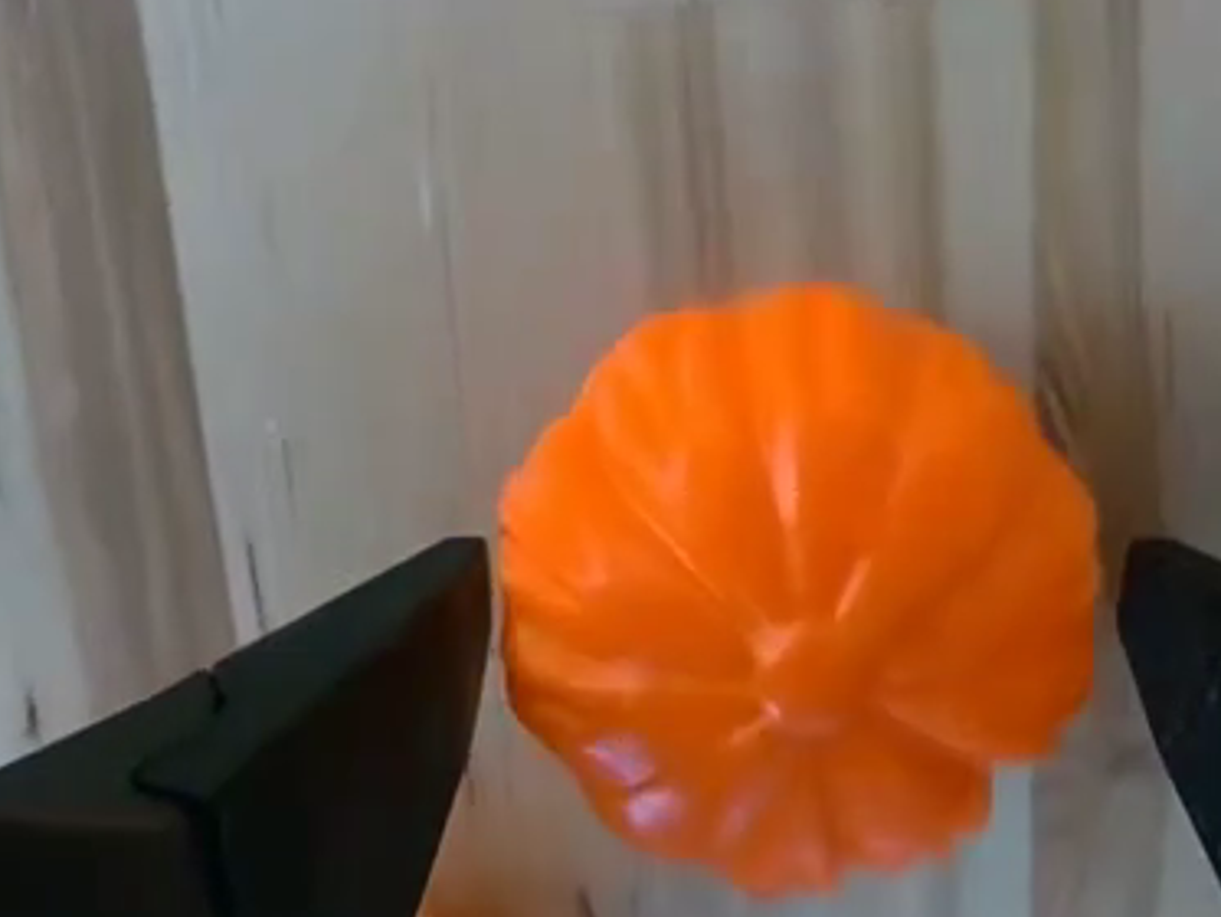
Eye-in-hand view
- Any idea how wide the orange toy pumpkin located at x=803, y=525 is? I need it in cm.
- 4.5 centimetres.
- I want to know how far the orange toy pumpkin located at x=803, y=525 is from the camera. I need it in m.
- 0.078 metres.
